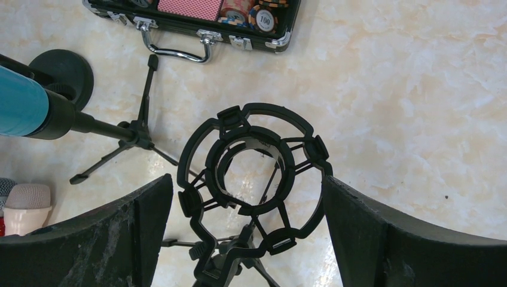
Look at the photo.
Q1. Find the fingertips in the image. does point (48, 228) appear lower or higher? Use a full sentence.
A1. In the image, point (48, 228) appears lower than the fingertips.

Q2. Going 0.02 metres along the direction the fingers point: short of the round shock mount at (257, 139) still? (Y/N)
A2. Y

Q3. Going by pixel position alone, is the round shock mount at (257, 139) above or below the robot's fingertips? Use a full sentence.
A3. The round shock mount at (257, 139) appears above the robot's fingertips in the shot.

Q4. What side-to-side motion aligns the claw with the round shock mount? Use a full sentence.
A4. Lining my fingers up with the round shock mount takes a sideways move of 0.007 metres right.

